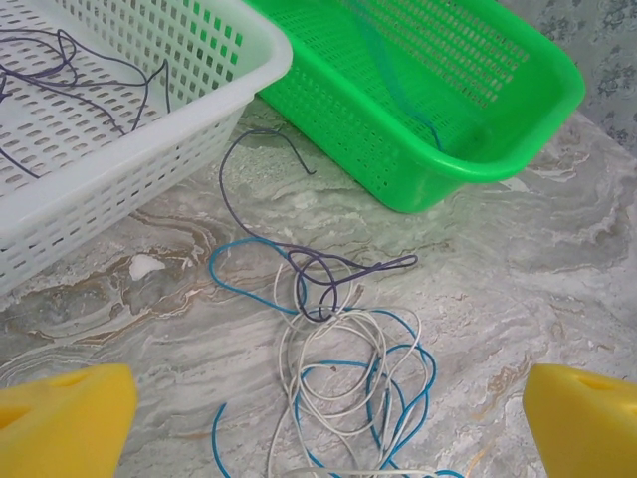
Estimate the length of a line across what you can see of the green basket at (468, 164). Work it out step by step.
Actual size ≈ 26.6 cm
Edges: (272, 107), (576, 107)
Size in pixels = 576 − 272 = 304 px
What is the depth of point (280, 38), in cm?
25.5
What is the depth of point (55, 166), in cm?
27.4
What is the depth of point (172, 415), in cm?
21.8
